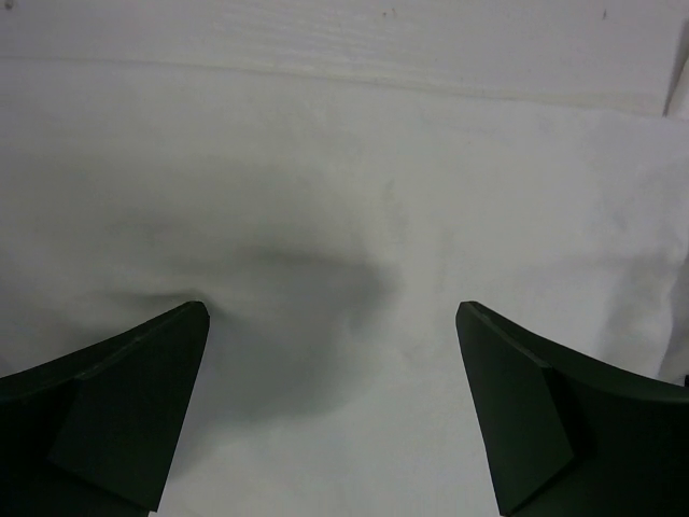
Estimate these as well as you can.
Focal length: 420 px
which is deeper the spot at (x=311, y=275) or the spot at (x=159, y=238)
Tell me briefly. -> The spot at (x=311, y=275) is farther.
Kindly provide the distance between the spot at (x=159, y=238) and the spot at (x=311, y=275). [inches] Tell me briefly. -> That's roughly 2.2 inches.
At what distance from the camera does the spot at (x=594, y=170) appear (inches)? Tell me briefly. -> Its depth is about 8.5 inches.
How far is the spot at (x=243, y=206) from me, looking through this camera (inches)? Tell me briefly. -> The depth is 5.9 inches.
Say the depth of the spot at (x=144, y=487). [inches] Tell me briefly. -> Estimated at 4.1 inches.
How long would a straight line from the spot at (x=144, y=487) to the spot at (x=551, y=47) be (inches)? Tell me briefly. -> Straight line: 8.9 inches.
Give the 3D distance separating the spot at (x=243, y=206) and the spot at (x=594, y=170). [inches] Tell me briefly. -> ~7.1 inches
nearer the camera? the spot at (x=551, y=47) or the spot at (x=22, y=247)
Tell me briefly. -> The spot at (x=22, y=247) is the nearer one.
